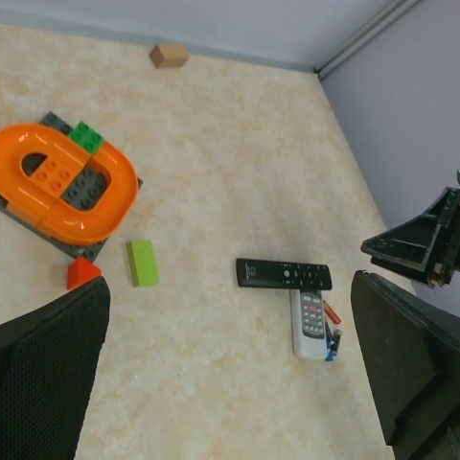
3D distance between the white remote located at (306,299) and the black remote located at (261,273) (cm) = 8.8
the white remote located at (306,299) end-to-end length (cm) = 9.4
